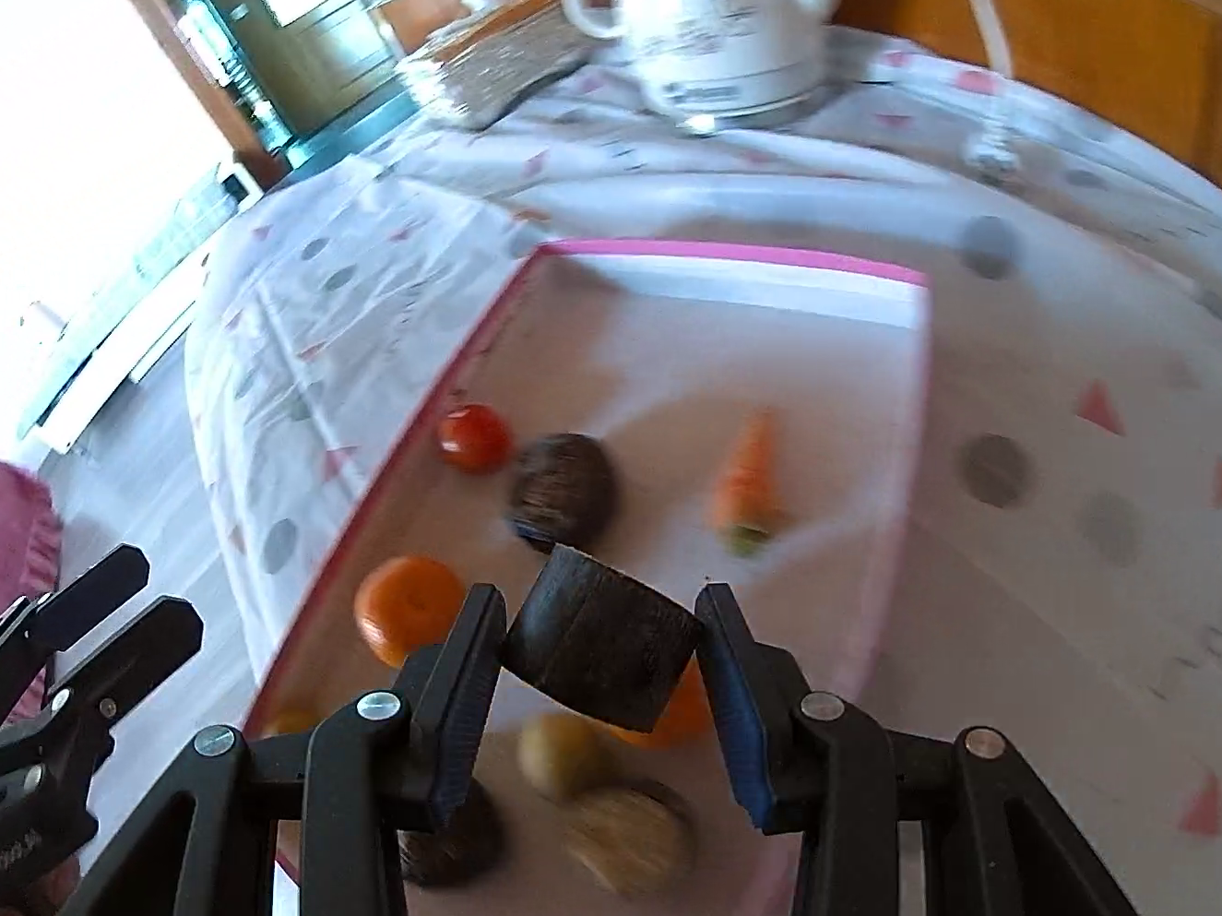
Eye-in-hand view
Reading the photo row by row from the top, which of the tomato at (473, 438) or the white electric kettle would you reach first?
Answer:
The white electric kettle
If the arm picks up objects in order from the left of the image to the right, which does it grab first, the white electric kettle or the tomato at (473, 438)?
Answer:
The tomato
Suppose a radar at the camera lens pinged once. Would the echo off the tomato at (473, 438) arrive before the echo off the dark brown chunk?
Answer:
No
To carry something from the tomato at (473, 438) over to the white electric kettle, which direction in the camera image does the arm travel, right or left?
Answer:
Right
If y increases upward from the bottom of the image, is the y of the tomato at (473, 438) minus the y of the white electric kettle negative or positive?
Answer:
Negative
